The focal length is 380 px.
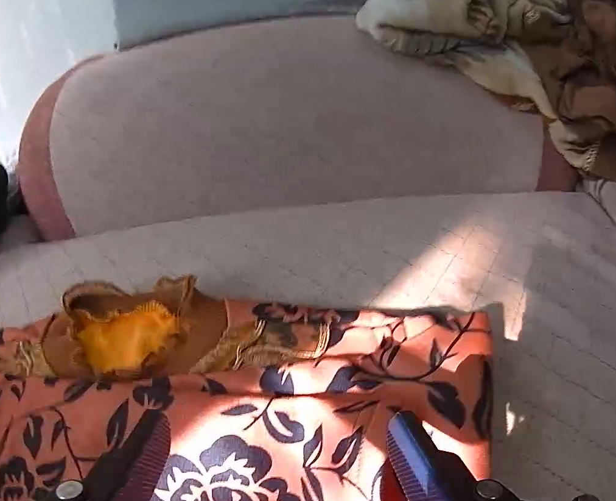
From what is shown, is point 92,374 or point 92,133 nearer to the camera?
point 92,374

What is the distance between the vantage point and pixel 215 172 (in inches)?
15.82

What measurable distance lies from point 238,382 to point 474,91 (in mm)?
389

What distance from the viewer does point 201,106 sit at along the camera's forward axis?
0.381 metres

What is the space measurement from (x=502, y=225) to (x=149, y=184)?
1.280ft

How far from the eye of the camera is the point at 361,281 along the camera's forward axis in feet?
0.983

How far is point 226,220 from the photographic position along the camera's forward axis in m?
0.409

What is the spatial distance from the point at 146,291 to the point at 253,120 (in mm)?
209

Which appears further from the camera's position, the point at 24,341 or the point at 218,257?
the point at 218,257

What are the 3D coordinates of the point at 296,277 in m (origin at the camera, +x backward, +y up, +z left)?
(-0.310, -0.022, 0.010)

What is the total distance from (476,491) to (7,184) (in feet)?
2.052

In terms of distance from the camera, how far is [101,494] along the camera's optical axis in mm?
60

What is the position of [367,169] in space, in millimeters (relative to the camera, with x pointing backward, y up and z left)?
(-406, 90, -66)

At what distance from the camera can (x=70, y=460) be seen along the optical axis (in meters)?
0.154

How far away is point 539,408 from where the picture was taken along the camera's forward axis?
18.8 cm

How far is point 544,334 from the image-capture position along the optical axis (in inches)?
9.24

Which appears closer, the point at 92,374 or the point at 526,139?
the point at 92,374

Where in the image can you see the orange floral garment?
(220, 493)
